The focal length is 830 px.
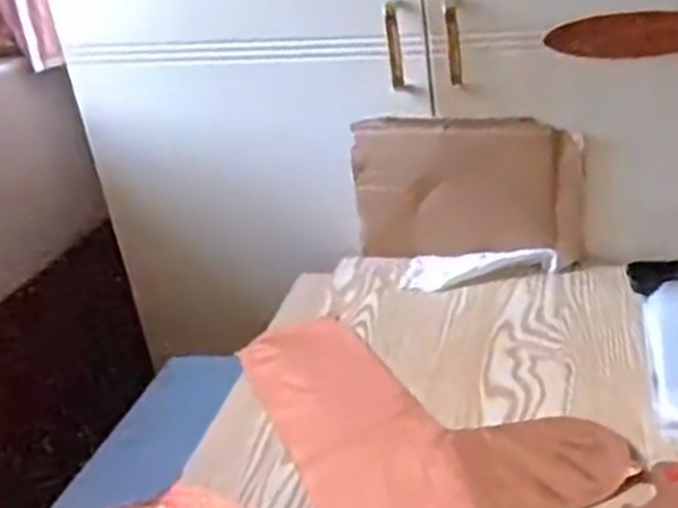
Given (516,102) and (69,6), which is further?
(69,6)

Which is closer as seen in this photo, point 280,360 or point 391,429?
point 391,429

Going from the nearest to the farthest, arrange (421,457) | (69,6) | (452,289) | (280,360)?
(421,457)
(280,360)
(452,289)
(69,6)

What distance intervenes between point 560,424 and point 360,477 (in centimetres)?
18.8

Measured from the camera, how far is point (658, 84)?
3.146 ft

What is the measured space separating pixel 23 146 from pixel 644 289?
3.051 ft

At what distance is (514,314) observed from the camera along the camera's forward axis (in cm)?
94.0

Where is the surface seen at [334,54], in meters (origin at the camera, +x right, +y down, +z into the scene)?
(-0.003, -0.277, 1.163)

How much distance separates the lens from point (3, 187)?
1.32 metres

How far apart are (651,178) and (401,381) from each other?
422mm

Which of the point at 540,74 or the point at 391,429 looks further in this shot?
the point at 540,74

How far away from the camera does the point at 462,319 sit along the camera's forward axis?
953 mm

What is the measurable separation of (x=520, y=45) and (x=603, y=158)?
0.17 metres

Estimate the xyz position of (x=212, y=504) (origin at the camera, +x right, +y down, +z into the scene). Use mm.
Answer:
(-104, 214, 737)

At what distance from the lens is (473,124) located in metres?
0.98

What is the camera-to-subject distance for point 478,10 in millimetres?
951

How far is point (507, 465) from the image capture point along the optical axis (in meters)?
0.71

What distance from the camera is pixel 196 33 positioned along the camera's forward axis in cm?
115.8

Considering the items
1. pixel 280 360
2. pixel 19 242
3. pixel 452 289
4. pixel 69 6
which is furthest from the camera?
pixel 19 242

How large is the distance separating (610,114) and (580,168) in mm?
79

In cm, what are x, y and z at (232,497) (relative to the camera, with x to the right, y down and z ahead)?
(-8.8, 20.9, 74.0)

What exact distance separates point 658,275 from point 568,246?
120 mm

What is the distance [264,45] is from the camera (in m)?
1.16
